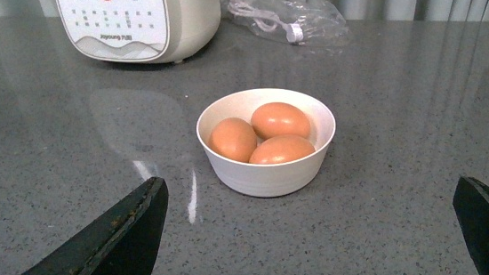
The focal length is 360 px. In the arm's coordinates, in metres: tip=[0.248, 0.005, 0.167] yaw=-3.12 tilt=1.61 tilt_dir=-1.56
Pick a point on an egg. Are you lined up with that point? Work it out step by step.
Egg: at (285, 148)
Going straight down, the gripper lands: below the picture
Offset right in the picture ≈ -0.002 m
Offset up in the picture ≈ 0.153 m
Picture right, in the arm's axes = (cos(yaw), sin(yaw)) = (cos(-3.12), sin(-3.12)) = (-1.000, -0.022)
Picture up, in the arm's axes = (-sin(yaw), cos(yaw)) = (0.022, -1.000)
Move = offset right * picture right + offset up * picture up = -0.002 * (-1.000, -0.022) + 0.153 * (0.022, -1.000) = (0.005, -0.153) m
Goal = tip + move = (0.248, 0.005) + (0.005, -0.153) = (0.253, -0.148) m
Length of the move = sqrt(0.005^2 + (-0.153)^2) = 0.153 m
Lined up (within 0.02 m)? 0.153 >= 0.02, so no
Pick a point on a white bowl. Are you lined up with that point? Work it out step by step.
White bowl: at (250, 179)
Going straight down, the gripper lands: below the picture
Offset right in the picture ≈ -0.030 m
Offset up in the picture ≈ 0.138 m
Picture right, in the arm's axes = (cos(yaw), sin(yaw)) = (cos(-3.12), sin(-3.12)) = (-1.000, -0.022)
Picture up, in the arm's axes = (-sin(yaw), cos(yaw)) = (0.022, -1.000)
Move = offset right * picture right + offset up * picture up = -0.030 * (-1.000, -0.022) + 0.138 * (0.022, -1.000) = (0.033, -0.137) m
Goal = tip + move = (0.248, 0.005) + (0.033, -0.137) = (0.281, -0.132) m
Length of the move = sqrt(0.033^2 + (-0.137)^2) = 0.141 m
Lined up (within 0.02 m)? 0.141 >= 0.02, so no
